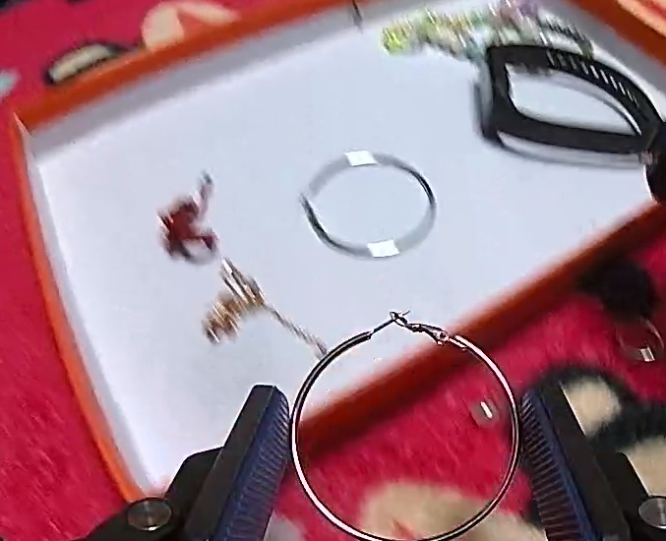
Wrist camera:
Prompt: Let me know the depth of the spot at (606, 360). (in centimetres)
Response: 19.1 cm

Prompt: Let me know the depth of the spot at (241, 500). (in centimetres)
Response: 9.2 cm

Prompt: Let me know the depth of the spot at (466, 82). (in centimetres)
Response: 28.0 cm

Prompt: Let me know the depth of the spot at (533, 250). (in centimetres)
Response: 22.1 cm

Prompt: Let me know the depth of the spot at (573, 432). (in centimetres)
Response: 9.8 cm

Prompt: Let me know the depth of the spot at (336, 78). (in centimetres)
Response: 28.5 cm

